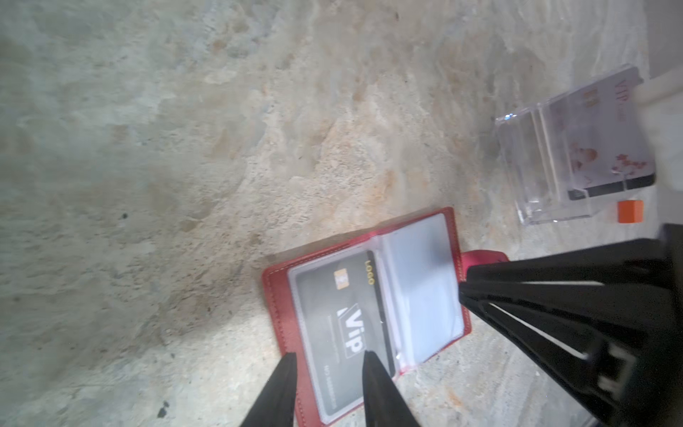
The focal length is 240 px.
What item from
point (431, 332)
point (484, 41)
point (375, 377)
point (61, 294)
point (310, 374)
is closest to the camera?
point (375, 377)

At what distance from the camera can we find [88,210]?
10.8 cm

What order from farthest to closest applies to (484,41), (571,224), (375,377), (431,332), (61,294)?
(571,224) → (484,41) → (431,332) → (61,294) → (375,377)

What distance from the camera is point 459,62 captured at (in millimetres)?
210

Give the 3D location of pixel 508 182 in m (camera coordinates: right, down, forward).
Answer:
(0.180, -0.041, 0.240)

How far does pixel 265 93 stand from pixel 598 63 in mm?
460

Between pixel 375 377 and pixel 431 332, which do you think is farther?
pixel 431 332

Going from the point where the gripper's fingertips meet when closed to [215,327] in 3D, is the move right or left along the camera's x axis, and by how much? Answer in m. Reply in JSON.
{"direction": "left", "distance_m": 0.061}

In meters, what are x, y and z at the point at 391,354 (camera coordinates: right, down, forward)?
(0.045, 0.087, 0.174)

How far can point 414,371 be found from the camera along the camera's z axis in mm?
187

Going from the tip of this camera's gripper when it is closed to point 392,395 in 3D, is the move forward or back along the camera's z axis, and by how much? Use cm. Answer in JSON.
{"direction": "back", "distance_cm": 2.5}

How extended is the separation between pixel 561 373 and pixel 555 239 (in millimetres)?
221

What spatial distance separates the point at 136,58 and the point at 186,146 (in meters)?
0.043

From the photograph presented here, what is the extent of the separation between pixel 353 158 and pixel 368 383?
0.126 metres

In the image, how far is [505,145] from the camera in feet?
0.779

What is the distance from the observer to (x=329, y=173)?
0.158m

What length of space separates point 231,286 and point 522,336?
0.546 feet

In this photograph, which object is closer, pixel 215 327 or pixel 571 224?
pixel 215 327

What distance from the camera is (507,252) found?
0.781ft

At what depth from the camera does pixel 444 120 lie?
20.2cm

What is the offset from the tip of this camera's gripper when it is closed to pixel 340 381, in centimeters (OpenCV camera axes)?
(0.8, 4.6, 6.6)

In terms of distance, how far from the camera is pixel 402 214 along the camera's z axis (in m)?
0.184

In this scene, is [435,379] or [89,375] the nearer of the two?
[89,375]

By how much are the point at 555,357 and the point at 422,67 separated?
200 mm

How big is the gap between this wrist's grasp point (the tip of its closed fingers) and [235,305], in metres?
0.066

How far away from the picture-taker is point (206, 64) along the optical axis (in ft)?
0.422

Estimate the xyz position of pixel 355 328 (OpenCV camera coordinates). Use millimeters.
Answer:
(17, 65, 164)
